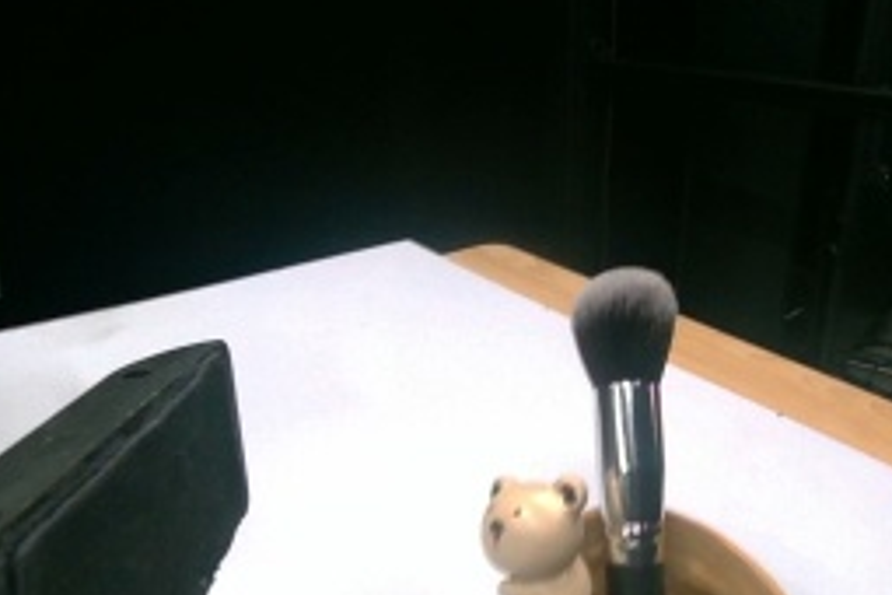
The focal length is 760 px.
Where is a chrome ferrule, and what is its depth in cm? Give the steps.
Position in the image: (631, 456)
Edge pixels: (627, 382), (636, 564)
Apparent span = √((636 − 627)² + (564 − 382)²) = 182 px
Real span ≈ 5.0 cm
Depth = focal length × real span ÷ apparent span = 760 × 5.0 ÷ 182 = 20.9 cm
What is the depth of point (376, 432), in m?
0.411
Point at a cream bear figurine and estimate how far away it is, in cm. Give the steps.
Position in the image: (533, 512)
Edge pixels: (487, 556), (578, 556)
Apparent span = 578 − 487 = 91 px
Real span ≈ 2.3 cm
Depth = focal length × real span ÷ apparent span = 760 × 2.3 ÷ 91 = 19.2 cm
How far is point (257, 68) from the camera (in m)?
0.916
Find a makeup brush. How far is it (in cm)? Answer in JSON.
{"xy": [627, 302], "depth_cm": 22.3}
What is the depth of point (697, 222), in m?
1.704
